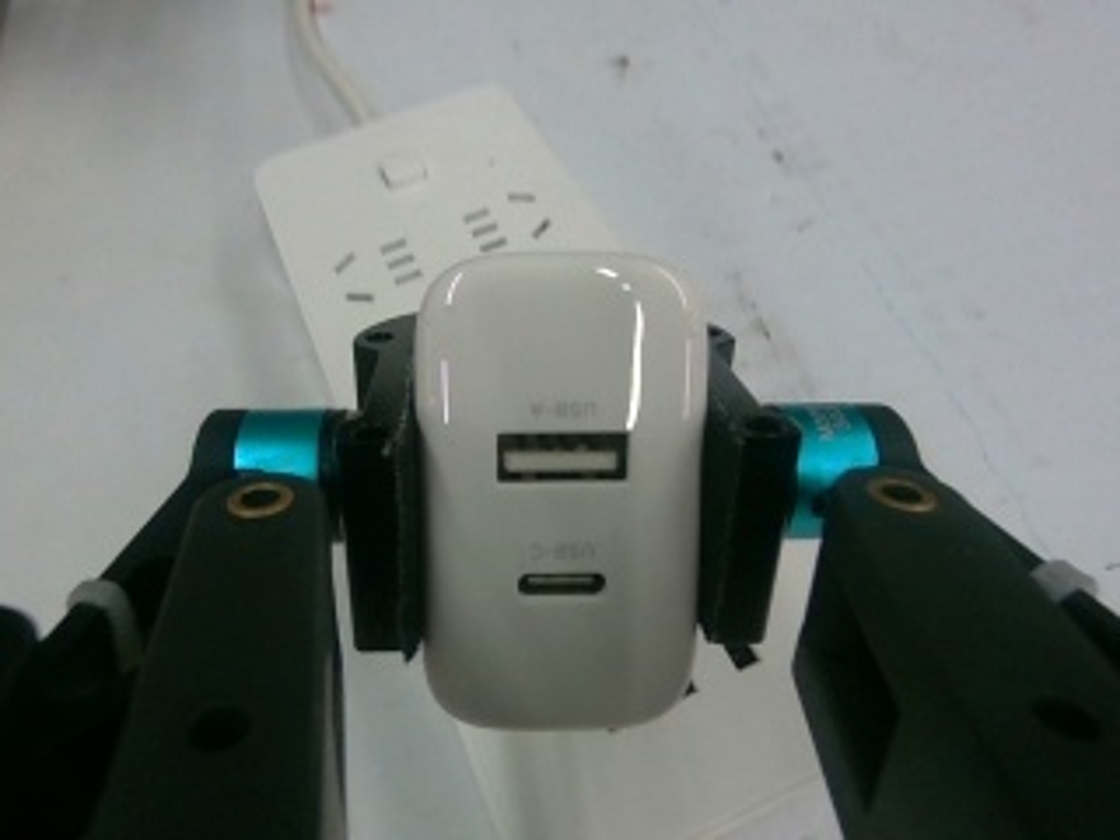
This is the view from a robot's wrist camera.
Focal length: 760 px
farther of the power strip at pixel (435, 187) and the white charger - the power strip
the white charger real-world length - 5.8cm
